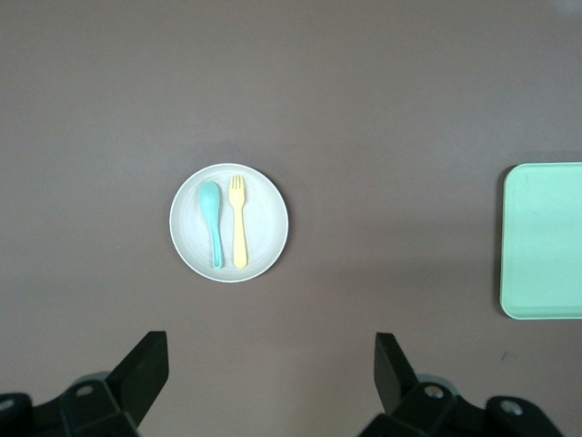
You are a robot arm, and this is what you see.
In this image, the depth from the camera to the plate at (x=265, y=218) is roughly 60.0 centimeters.
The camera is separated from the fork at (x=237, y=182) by 59.2 centimeters.
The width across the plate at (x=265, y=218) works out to 20.0 centimeters.
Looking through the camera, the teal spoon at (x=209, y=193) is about 58.5 centimeters away.
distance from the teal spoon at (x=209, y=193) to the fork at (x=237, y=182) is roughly 5.0 centimeters
